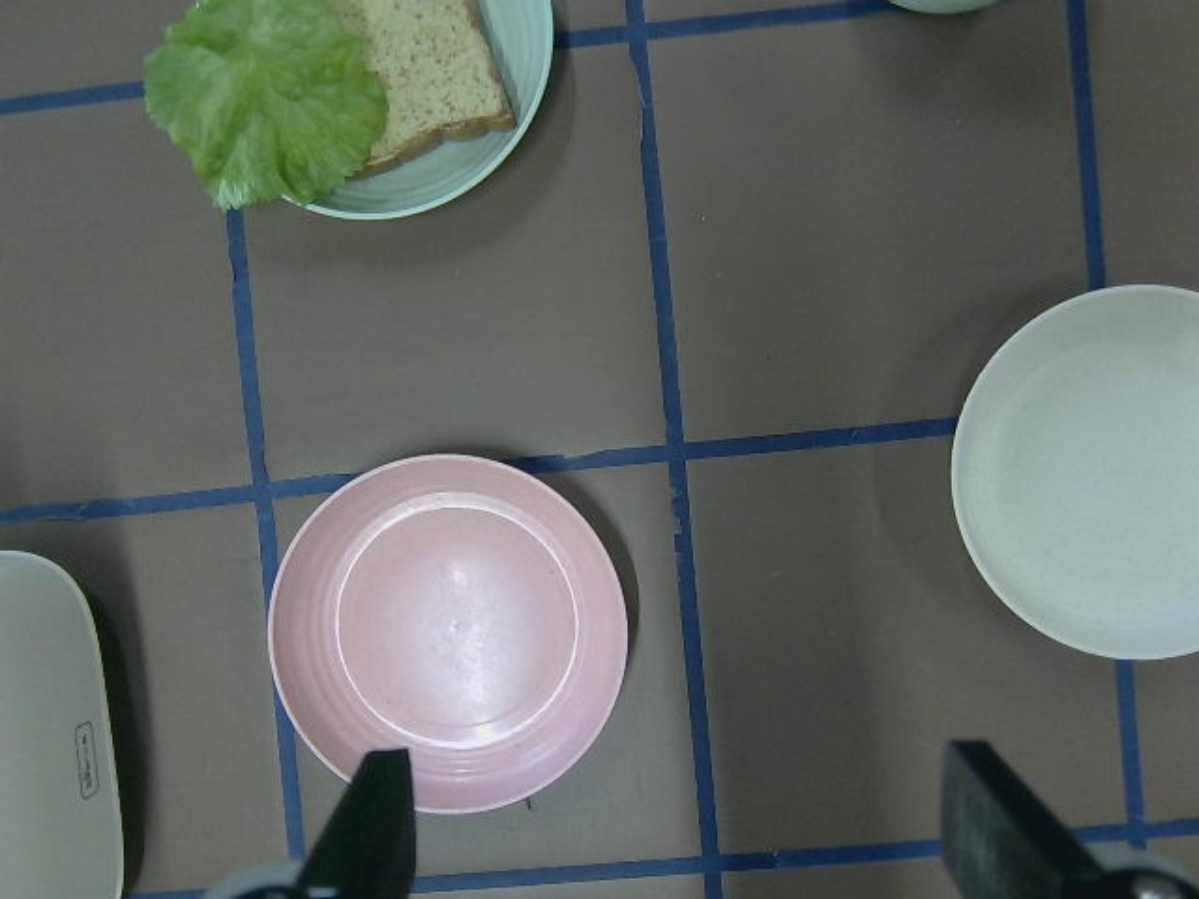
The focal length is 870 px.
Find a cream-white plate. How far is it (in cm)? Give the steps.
Pixel: (1076, 441)
Edge pixels: (1075, 298), (1075, 647)
Size in pixels = 647 - 298 = 349 px
Real size ≈ 18.8 cm
Depth = focal length * real size / size in pixels = 870 * 18.8 / 349 = 46.9 cm
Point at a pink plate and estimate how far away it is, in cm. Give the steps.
Pixel: (446, 604)
Edge pixels: (281, 563), (614, 698)
Size in pixels = sqrt((614 - 281)^2 + (698 - 563)^2) = 359 px
Real size ≈ 20.1 cm
Depth = focal length * real size / size in pixels = 870 * 20.1 / 359 = 48.7 cm
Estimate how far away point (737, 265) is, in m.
0.496
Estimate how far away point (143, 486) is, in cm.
51.4
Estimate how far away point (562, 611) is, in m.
0.503
